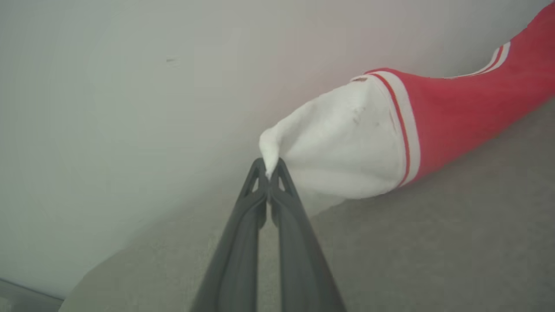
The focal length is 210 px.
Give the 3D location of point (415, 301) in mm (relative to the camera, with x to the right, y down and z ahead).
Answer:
(103, 113, 149)

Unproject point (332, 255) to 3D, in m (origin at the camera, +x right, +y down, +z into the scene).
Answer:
(0.054, 0.100, 0.198)

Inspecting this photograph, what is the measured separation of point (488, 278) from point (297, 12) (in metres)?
0.350

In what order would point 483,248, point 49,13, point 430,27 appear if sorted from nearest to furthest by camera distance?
point 483,248
point 49,13
point 430,27

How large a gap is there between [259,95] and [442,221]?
28.9cm

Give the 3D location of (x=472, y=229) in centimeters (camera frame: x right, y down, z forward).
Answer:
(16.7, 6.9, 17.0)

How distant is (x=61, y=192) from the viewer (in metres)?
0.380

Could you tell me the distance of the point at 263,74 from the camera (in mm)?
336

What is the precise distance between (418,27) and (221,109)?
13.20 inches

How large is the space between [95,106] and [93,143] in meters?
0.069

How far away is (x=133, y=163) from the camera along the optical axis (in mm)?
376

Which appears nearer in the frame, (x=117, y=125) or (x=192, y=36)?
(x=192, y=36)

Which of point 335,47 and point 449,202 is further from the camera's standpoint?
point 335,47

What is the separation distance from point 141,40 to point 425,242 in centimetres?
40.0

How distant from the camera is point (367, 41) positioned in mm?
325

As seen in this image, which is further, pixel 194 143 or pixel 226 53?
pixel 194 143

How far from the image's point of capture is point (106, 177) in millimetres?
380

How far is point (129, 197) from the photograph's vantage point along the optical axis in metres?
0.415

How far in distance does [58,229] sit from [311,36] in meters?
0.631

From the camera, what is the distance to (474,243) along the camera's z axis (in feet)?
0.532

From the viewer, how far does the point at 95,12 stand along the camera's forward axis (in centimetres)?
25.4

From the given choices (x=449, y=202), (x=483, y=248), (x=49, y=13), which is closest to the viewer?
(x=483, y=248)

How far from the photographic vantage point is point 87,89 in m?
0.298
